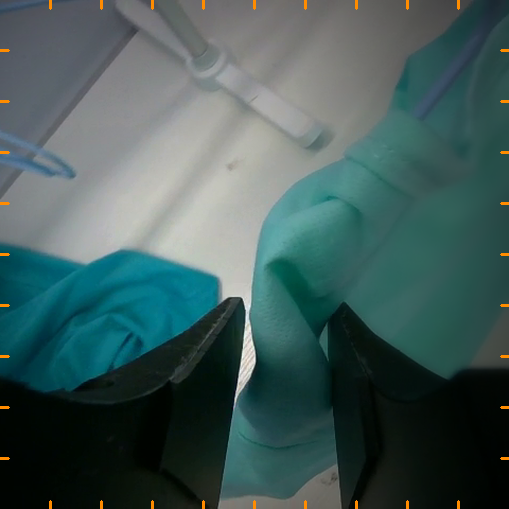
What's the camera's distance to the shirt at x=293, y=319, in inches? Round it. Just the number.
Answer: 5
